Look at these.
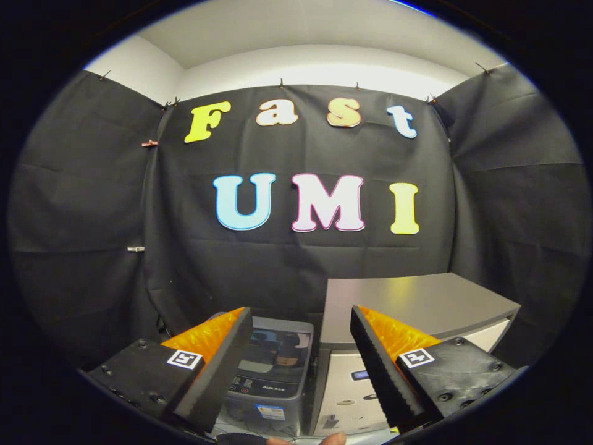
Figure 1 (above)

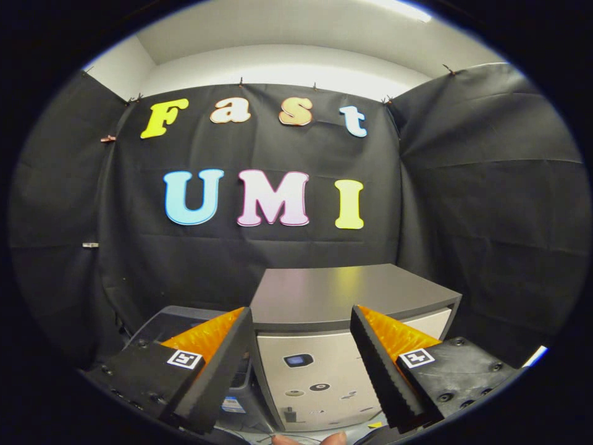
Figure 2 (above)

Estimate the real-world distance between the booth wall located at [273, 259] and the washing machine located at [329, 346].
In the real scene, the booth wall located at [273, 259] and the washing machine located at [329, 346] are separated by 73.6 cm, point to point.
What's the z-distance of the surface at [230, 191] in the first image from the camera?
The surface at [230, 191] in the first image sits 95.8 cm from the camera.
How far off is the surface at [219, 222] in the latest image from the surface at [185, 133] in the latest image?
Straight-line distance, the surface at [185, 133] in the latest image to the surface at [219, 222] in the latest image: 62.4 cm.
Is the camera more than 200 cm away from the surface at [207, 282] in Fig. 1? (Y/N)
N
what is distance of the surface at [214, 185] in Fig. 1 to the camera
The depth of the surface at [214, 185] in Fig. 1 is 96.2 cm.
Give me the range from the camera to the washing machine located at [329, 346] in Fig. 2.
The range from the camera to the washing machine located at [329, 346] in Fig. 2 is 25.2 cm.
